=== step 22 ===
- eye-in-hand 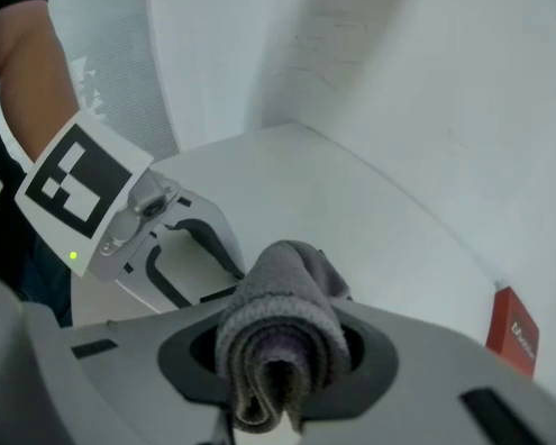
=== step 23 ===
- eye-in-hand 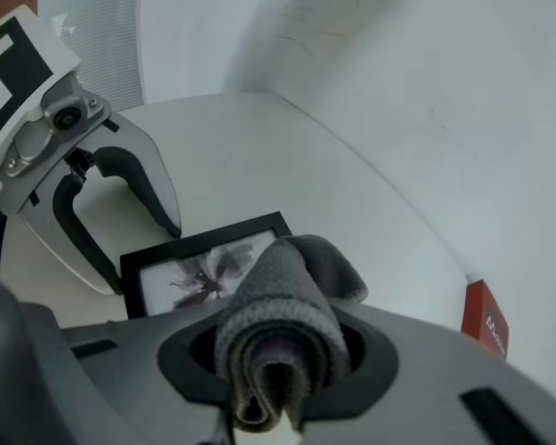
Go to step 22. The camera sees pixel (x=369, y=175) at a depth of 32.8 centimeters.
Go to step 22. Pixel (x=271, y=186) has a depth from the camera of 29.4 centimeters.
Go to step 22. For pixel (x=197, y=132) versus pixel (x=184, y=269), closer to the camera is pixel (x=184, y=269).
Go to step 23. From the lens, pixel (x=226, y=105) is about 30.7 centimeters away.
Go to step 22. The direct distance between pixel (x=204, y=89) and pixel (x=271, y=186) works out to 126.9 centimeters.
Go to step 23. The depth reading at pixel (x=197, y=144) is 22.2 centimeters.
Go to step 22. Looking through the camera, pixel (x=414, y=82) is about 18.7 centimeters away.
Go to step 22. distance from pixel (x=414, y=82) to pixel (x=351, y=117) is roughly 15.5 centimeters
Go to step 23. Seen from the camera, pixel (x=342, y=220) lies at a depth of 21.1 centimeters.
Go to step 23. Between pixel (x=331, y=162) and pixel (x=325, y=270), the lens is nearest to pixel (x=325, y=270).
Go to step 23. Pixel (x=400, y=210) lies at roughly 25.6 centimeters from the camera.
